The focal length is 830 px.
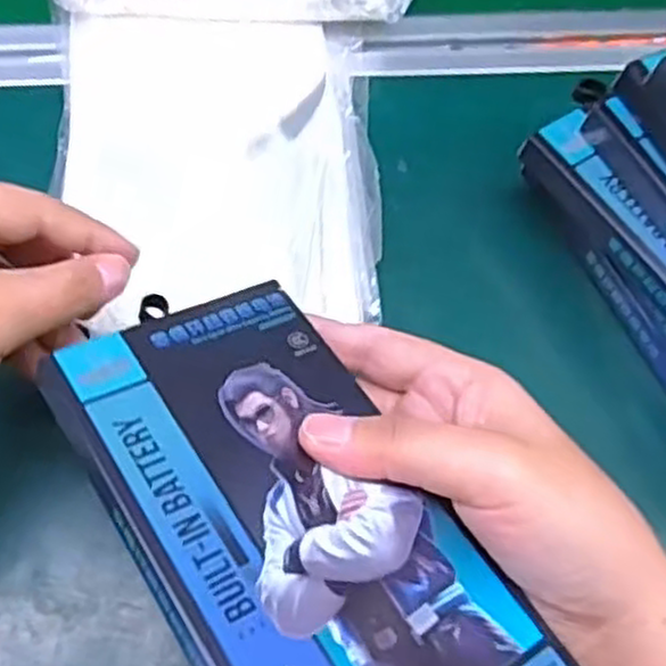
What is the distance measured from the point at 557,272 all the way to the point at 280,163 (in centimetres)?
14.0

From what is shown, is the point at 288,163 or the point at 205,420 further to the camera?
the point at 288,163

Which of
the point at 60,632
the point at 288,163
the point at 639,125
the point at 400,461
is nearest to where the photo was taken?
the point at 400,461

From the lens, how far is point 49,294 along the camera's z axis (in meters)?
0.261

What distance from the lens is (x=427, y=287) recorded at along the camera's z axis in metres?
0.398

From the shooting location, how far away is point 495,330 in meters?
0.402

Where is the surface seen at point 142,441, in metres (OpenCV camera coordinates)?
(-0.059, 0.033, 0.249)

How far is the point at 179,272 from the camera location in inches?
13.93

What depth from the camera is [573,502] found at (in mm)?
247

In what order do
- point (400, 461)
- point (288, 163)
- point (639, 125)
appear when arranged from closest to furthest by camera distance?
point (400, 461) < point (639, 125) < point (288, 163)

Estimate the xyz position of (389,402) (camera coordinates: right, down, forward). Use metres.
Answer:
(0.019, 0.025, 0.301)

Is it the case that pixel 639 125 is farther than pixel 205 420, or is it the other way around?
pixel 639 125

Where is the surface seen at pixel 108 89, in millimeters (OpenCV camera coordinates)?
(-112, -122, 399)

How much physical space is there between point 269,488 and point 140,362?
5.9 cm

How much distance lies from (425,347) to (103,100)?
8.41 inches

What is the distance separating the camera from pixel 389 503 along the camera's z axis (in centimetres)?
26.3

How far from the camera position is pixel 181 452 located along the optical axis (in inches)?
9.87

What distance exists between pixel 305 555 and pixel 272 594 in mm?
16

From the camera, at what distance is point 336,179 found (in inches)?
15.35

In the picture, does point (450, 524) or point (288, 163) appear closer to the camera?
point (450, 524)

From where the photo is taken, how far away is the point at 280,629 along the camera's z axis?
22.7 centimetres

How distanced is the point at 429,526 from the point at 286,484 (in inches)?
1.82

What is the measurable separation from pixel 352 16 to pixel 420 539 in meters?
0.276
